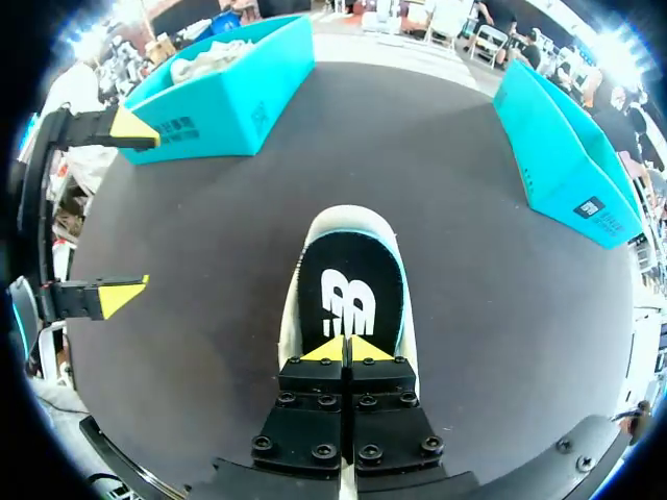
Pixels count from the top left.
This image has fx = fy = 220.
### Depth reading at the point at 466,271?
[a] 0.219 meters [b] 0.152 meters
a

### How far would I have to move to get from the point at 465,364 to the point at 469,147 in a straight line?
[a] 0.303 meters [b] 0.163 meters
a

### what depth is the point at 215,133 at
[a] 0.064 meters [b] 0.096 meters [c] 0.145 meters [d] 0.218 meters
d

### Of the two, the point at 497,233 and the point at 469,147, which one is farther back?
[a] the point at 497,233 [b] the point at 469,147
b

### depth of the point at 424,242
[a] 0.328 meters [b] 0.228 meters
b

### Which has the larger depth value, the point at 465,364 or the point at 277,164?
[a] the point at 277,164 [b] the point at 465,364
a

